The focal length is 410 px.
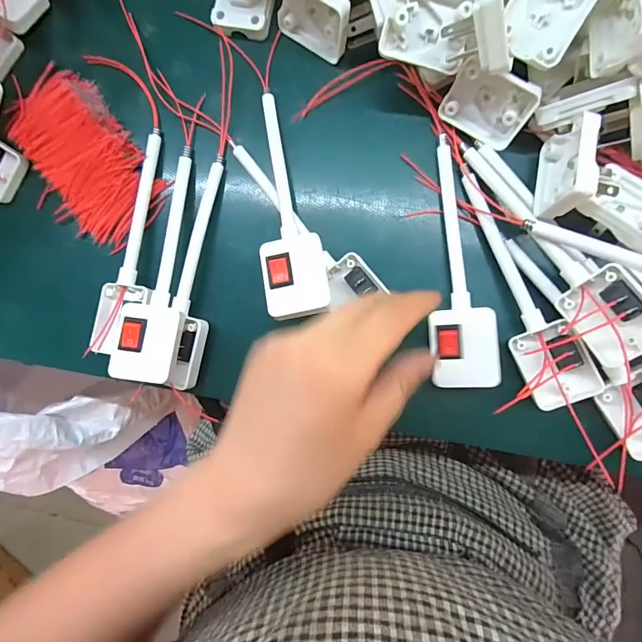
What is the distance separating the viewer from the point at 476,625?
0.16 meters

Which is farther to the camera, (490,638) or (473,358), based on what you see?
(473,358)

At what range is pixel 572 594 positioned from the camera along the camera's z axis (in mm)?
309

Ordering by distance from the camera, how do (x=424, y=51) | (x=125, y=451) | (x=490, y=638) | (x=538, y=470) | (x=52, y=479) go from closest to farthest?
(x=490, y=638)
(x=424, y=51)
(x=538, y=470)
(x=52, y=479)
(x=125, y=451)

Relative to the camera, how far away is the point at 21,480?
459mm

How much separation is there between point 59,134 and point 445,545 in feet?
1.27

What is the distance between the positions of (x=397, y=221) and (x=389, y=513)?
0.20m

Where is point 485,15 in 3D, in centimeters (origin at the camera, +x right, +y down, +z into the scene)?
(7.9, -14.7, 19.8)

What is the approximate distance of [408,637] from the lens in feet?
0.49

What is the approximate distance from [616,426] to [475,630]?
15.6 centimetres

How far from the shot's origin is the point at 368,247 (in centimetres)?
27.2

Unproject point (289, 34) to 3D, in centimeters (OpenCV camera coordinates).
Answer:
(-2.1, -19.3, 27.7)

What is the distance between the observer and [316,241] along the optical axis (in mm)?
248

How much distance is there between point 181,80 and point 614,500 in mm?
487

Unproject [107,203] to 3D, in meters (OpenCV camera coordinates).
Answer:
(-0.150, -0.082, 0.288)

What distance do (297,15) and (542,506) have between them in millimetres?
417

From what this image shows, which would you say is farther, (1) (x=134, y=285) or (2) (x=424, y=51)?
(1) (x=134, y=285)

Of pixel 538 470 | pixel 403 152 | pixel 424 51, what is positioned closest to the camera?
pixel 424 51

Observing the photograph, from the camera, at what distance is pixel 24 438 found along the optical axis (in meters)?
0.43

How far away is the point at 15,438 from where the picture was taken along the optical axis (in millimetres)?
433

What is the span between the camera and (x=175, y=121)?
0.30m

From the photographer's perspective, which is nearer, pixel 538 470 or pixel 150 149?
pixel 150 149

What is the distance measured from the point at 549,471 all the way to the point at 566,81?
302 mm
